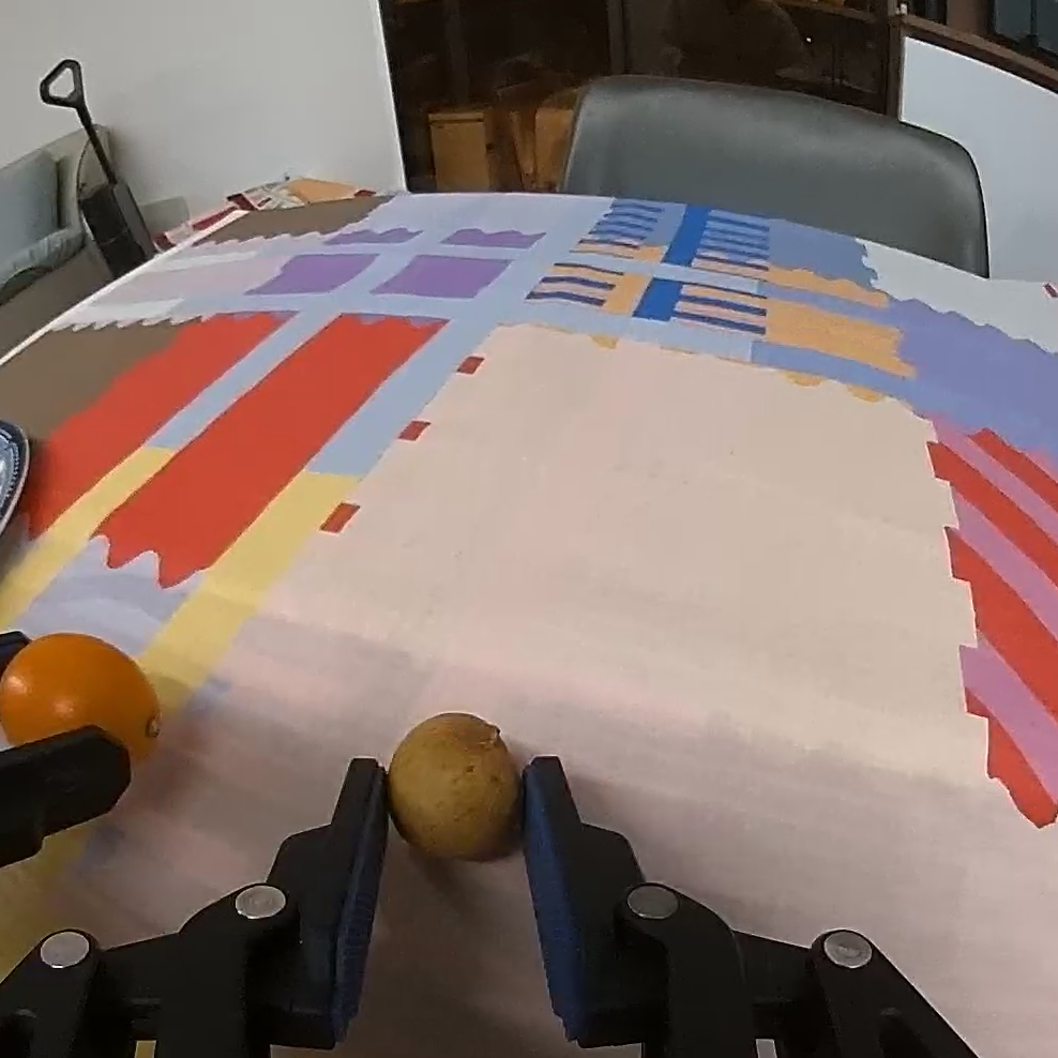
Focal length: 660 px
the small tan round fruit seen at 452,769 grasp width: 2.3 cm
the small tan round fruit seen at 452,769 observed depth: 11.2 cm
